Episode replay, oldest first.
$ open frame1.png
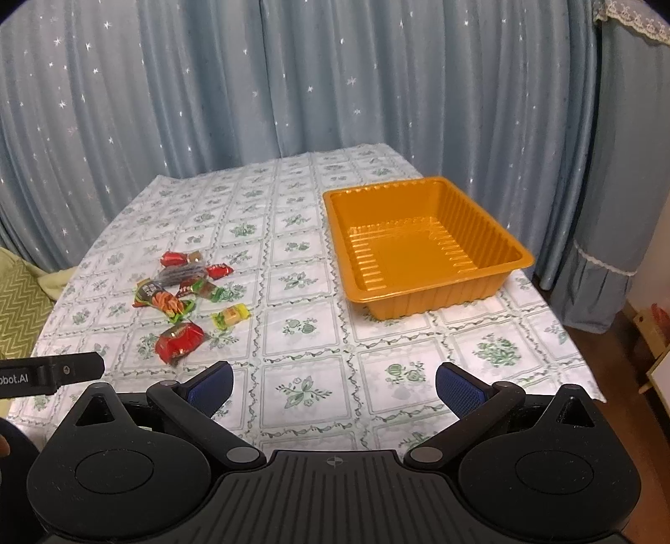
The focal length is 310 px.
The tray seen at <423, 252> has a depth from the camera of four hundred forty-eight millimetres.
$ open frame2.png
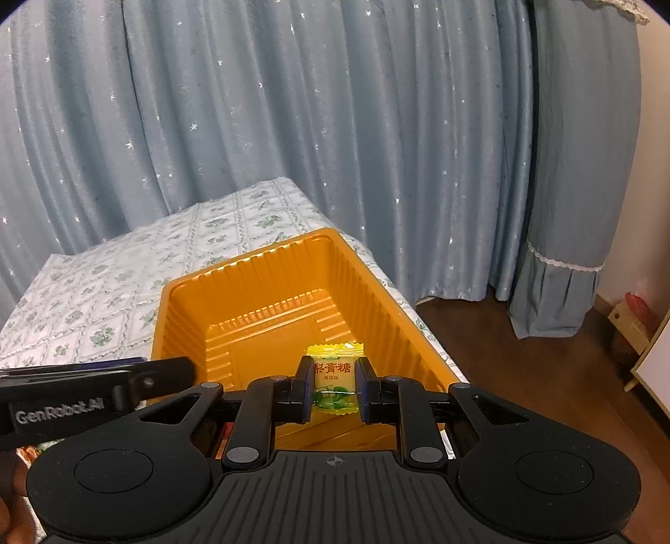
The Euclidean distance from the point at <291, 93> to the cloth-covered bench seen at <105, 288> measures six hundred sixty-six millimetres.
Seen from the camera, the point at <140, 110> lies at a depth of five hundred eighty-one millimetres.
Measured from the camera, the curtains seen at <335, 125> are eight hundred twenty-one millimetres away.
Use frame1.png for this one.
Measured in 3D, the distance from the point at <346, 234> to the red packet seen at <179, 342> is two hundred ninety-two millimetres.
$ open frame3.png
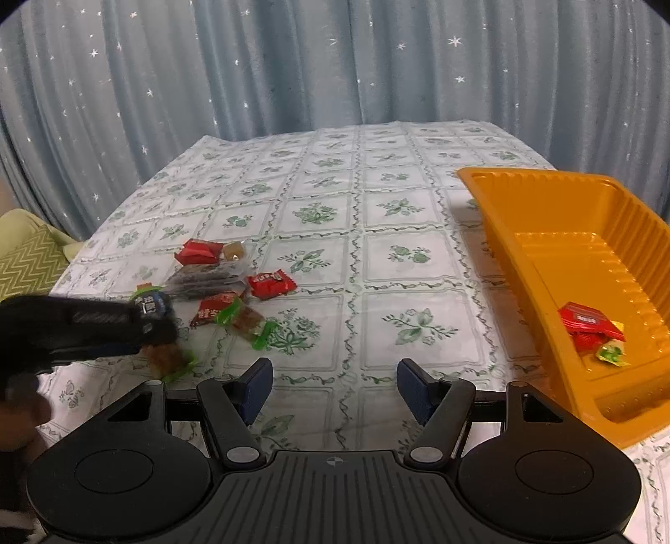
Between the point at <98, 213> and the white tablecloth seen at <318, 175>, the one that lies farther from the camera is the point at <98, 213>.
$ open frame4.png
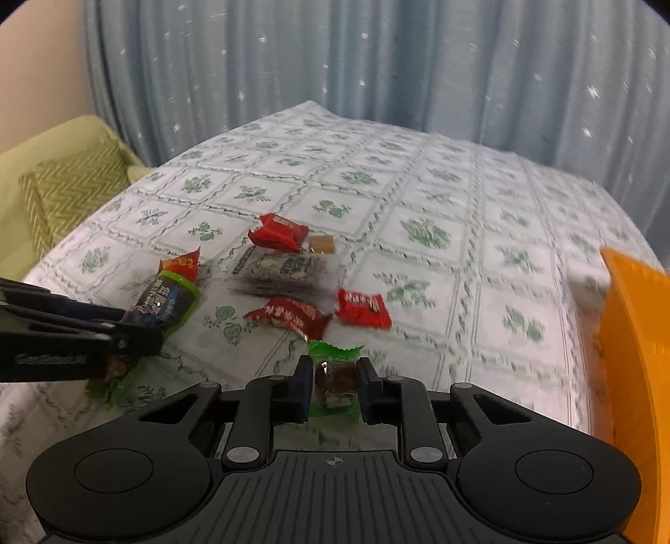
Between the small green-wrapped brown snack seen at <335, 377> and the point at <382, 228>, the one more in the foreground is the small green-wrapped brown snack seen at <335, 377>.
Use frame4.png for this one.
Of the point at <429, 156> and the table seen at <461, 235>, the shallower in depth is the table seen at <461, 235>.
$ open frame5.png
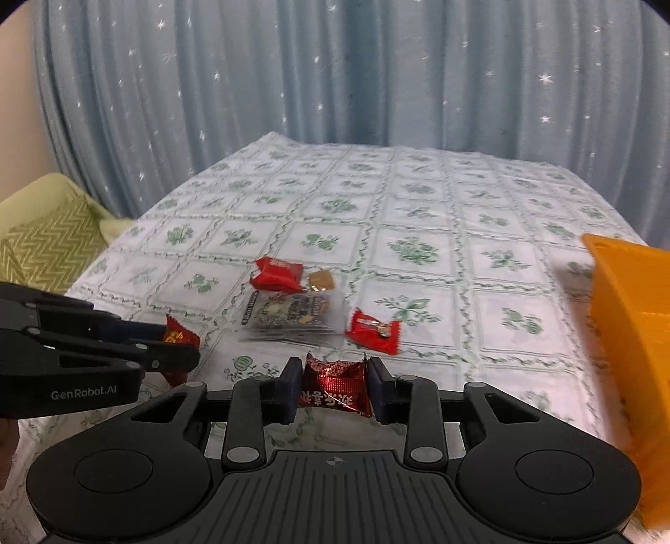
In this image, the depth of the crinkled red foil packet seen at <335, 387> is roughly one hundred thirty millimetres.
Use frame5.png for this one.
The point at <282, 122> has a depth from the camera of seven hundred fourteen millimetres.
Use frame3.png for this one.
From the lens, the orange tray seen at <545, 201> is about two hundred sixty-five millimetres away.
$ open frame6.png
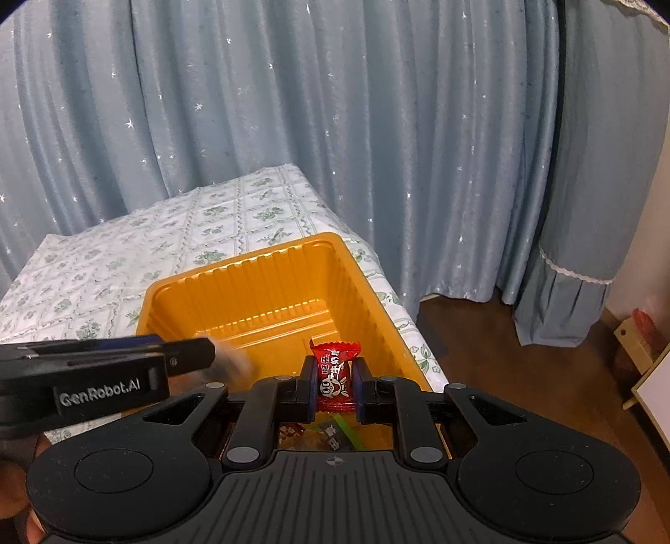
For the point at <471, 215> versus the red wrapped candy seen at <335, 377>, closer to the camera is the red wrapped candy seen at <335, 377>.
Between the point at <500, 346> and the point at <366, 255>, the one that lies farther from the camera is the point at <500, 346>.
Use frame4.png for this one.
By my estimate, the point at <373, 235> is two hundred ninety-one millimetres from the camera.
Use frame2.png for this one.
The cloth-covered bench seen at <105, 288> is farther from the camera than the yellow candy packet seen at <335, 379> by three hundred fifty-four millimetres.
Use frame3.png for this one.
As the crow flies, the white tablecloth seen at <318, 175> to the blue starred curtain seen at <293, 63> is four hundred seventy-three millimetres.
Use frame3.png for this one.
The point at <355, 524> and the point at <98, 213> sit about one thousand three hundred twenty-seven millimetres from each other.
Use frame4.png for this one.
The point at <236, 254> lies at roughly two hundred seventy millimetres from the camera.
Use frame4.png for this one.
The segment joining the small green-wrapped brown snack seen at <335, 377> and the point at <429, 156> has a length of four hundred fifty-four millimetres.
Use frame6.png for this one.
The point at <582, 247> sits eight hundred five millimetres from the camera.
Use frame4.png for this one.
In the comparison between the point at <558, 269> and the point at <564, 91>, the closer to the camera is the point at <558, 269>.
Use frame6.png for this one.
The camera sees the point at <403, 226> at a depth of nine hundred thirty millimetres.
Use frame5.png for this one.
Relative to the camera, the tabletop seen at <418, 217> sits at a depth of three hundred sixty-seven millimetres.
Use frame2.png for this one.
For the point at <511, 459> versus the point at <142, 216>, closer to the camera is the point at <511, 459>.
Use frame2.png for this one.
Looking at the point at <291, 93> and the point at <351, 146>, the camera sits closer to the point at <291, 93>.
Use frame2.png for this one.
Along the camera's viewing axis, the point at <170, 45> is five hundred thirty-four millimetres out.
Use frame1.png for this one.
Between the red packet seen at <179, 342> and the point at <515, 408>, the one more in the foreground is the point at <515, 408>.
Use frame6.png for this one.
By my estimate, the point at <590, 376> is nine hundred fifty-one millimetres from the camera.
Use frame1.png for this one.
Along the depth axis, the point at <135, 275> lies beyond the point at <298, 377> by one hundred eighty-eight millimetres.
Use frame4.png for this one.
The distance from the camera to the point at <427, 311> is two hundred twenty-one millimetres.
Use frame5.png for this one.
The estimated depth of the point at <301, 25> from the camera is five hundred fifty-one millimetres.
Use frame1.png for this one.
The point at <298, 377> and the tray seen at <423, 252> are two hundred sixty-one millimetres apart.
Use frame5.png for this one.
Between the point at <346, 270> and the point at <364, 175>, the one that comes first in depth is the point at <346, 270>.
